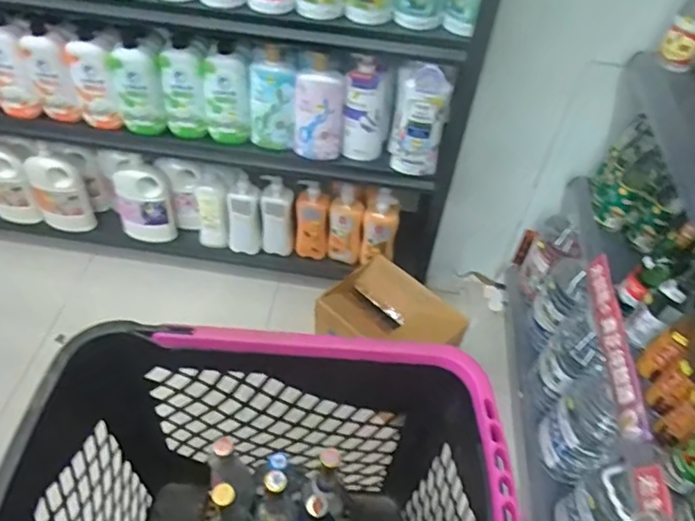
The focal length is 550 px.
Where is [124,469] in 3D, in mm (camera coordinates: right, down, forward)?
(-356, 334, 883)

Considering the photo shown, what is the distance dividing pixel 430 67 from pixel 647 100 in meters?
0.448

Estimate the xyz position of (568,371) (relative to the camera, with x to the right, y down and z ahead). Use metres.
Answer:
(0.489, 0.246, 1.221)

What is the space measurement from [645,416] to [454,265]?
872mm

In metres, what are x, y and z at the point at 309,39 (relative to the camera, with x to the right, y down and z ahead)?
(-0.080, -0.470, 1.174)

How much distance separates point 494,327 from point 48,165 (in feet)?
4.471

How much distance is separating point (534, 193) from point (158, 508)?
1.188m

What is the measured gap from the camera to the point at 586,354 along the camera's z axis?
1.194 m

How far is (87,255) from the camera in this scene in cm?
176.1

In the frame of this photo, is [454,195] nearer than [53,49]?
No

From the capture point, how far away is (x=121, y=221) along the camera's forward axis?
1655 mm

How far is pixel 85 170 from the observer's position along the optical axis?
1.596 metres

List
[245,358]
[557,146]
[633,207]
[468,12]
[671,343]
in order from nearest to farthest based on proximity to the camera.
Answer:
[245,358]
[671,343]
[468,12]
[633,207]
[557,146]

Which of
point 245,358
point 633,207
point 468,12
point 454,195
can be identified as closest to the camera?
point 245,358

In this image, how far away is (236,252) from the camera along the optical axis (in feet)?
5.341

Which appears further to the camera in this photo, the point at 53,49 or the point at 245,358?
the point at 53,49

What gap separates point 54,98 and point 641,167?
1.339m

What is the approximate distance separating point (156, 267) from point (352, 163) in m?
0.763

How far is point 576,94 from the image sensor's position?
50.09 inches

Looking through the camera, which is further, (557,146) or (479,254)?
(479,254)

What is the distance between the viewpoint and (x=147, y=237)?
5.442 feet

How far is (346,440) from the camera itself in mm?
904

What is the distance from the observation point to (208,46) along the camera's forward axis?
1.251 m
